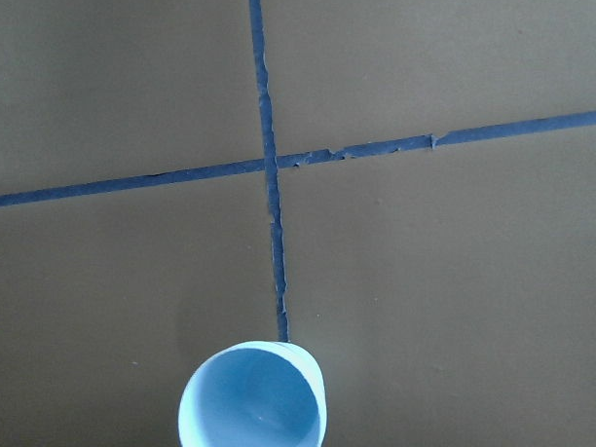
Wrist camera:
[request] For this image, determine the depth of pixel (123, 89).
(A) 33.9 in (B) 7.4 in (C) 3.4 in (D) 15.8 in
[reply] (D) 15.8 in
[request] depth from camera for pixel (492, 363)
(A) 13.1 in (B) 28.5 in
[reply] (A) 13.1 in
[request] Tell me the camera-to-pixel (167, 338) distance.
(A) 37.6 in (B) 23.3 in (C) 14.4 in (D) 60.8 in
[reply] (C) 14.4 in
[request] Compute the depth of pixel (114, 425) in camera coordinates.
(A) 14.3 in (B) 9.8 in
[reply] (A) 14.3 in
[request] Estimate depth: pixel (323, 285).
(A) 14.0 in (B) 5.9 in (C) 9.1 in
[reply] (A) 14.0 in
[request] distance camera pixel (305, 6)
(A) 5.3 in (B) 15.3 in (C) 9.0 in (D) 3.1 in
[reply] (B) 15.3 in
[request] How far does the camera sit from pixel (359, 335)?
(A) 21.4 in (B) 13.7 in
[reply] (B) 13.7 in
